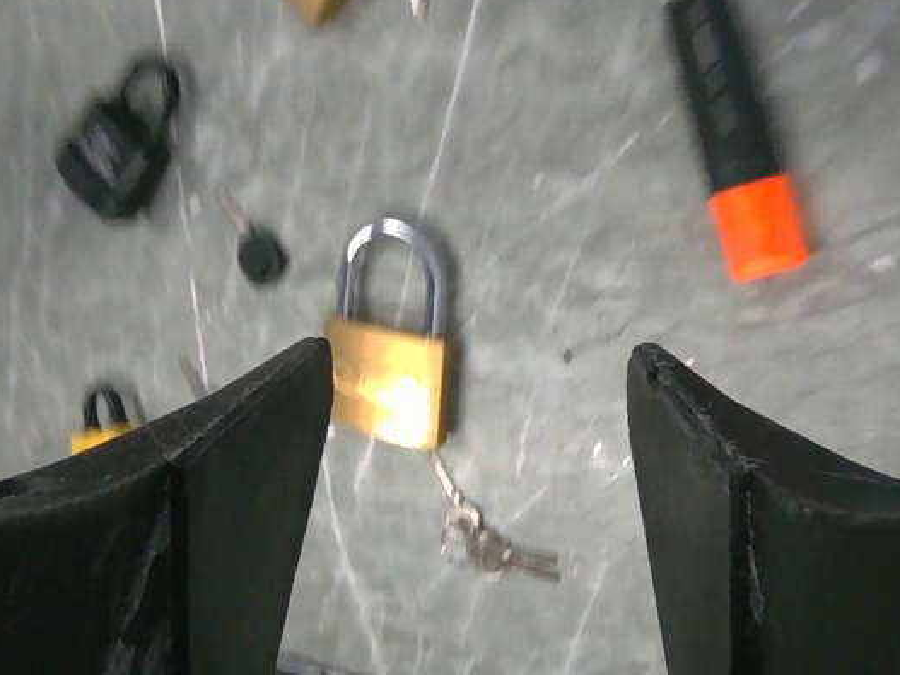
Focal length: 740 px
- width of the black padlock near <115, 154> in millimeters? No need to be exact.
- 49 mm
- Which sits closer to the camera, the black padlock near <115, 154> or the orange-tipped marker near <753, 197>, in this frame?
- The orange-tipped marker
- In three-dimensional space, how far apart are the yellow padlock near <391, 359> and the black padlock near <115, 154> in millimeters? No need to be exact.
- 189 mm
